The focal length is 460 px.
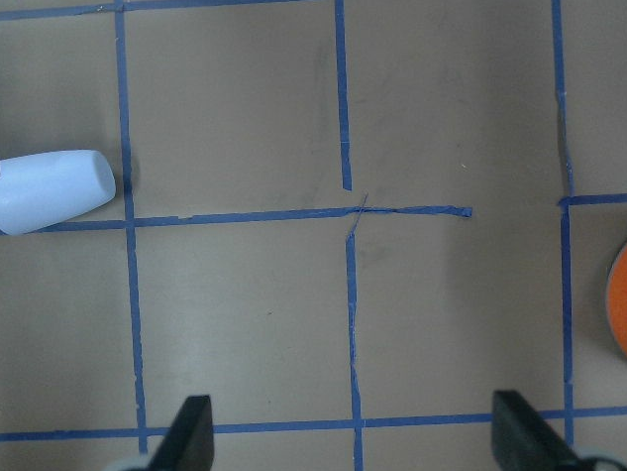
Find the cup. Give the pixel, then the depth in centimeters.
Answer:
(52, 191), 45.1 centimeters

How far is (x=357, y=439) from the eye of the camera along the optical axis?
0.524 m

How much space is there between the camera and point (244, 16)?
49.4 centimetres

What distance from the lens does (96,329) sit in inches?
20.41

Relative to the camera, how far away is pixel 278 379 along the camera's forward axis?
1.706 feet

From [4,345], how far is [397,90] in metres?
0.525

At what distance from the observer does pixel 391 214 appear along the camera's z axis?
507 millimetres

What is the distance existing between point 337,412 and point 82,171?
0.373 m

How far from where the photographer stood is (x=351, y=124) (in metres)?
0.501

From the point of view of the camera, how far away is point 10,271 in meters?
0.516

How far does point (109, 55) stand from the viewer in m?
0.499

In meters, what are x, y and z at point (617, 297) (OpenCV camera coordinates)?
(0.328, 0.067, 0.494)

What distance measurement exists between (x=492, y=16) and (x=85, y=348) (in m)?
0.578

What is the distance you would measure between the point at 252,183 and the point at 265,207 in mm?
30

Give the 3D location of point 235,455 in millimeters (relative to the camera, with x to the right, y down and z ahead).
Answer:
(-90, 253, 527)
